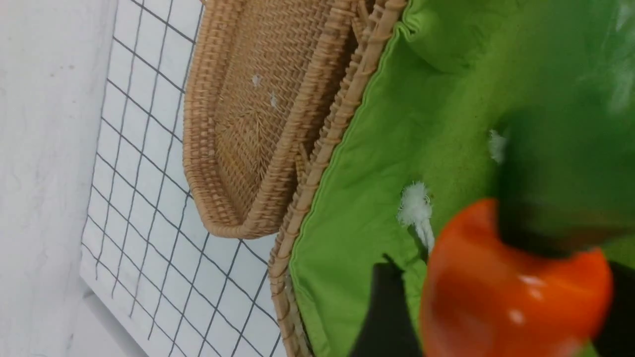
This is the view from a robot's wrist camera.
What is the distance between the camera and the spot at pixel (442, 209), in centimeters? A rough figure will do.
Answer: 27 centimeters
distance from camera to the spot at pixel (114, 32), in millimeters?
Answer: 486 millimeters
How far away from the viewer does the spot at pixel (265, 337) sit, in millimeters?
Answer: 429 millimeters
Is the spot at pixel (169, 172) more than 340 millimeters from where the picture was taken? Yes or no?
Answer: yes
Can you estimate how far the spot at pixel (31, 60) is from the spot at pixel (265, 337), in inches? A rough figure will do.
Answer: 14 inches
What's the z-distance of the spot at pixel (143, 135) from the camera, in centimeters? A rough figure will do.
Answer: 49 centimeters
